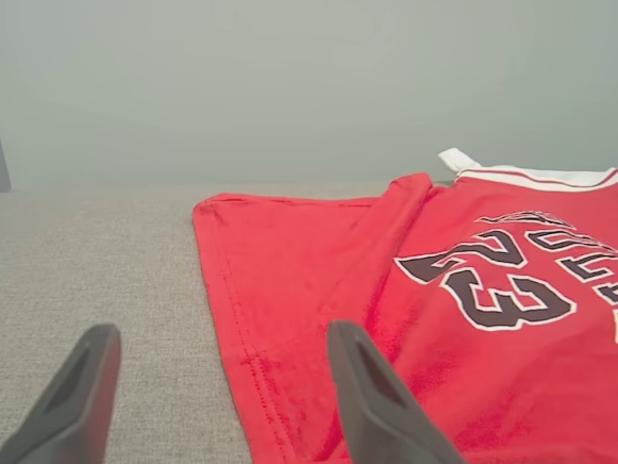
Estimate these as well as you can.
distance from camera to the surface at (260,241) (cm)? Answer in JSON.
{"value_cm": 36.5}
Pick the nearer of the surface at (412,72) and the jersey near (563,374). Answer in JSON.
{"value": "jersey near (563,374)"}
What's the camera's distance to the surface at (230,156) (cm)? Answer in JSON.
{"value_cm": 77.5}
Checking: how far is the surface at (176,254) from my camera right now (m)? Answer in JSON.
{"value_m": 0.350}
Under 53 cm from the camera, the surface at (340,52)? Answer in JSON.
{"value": false}
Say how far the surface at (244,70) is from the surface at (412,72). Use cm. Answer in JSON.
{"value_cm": 22.8}
